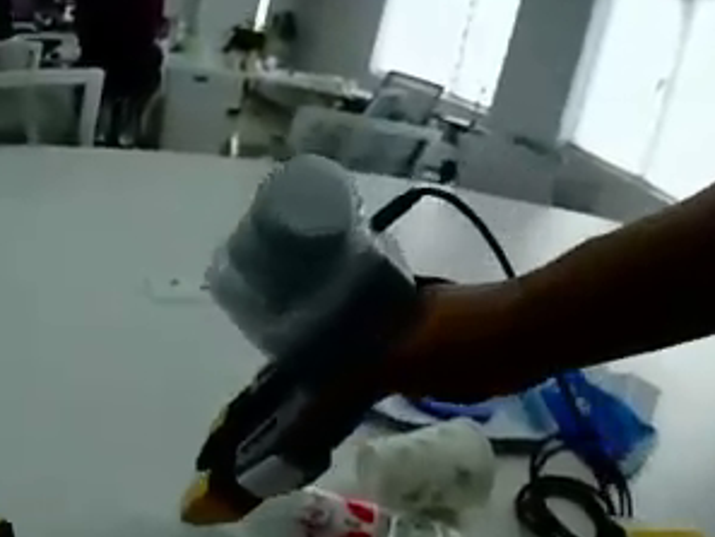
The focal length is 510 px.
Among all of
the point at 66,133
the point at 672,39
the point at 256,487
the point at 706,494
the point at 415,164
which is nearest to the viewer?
the point at 256,487

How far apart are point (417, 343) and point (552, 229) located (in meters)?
0.997

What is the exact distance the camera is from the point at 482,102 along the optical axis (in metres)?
3.622

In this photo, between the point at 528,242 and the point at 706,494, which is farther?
the point at 528,242

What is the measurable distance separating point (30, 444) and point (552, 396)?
1.646 feet

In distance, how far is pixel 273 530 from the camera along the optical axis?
0.269 m

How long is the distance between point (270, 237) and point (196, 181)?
736 mm

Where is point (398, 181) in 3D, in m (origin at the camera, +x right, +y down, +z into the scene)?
(0.091, -0.193, 1.131)

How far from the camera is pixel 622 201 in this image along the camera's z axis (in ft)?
8.368

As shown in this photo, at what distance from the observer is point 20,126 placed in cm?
90.5

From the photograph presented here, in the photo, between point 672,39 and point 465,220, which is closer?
point 465,220

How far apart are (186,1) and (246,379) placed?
5.554m

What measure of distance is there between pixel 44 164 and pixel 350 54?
15.334ft

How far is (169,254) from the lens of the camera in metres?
0.612

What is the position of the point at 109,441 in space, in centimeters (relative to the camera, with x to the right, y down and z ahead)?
(-18.5, 12.9, 33.6)

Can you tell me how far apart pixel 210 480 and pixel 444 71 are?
13.814 feet

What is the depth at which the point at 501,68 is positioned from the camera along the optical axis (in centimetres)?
335.6

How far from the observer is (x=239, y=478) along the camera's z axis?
0.221 meters

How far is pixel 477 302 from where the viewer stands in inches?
8.40

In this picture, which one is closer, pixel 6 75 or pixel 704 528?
pixel 704 528

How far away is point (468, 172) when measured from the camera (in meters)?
1.640

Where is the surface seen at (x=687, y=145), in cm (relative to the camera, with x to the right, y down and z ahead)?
(173.8, -65.4, 222.8)

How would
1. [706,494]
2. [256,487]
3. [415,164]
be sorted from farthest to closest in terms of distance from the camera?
[415,164] > [706,494] > [256,487]
